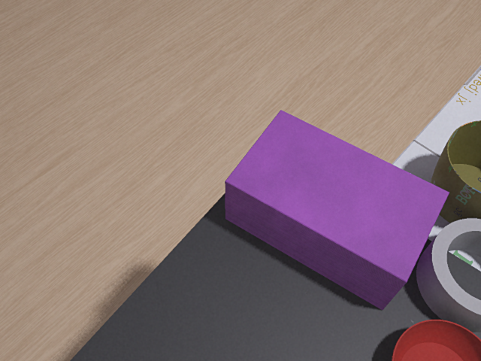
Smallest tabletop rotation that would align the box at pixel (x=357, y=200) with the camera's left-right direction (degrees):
33
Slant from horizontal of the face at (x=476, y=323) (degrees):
90
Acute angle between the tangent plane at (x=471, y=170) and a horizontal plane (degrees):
1
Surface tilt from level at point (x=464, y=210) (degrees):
84
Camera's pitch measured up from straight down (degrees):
32
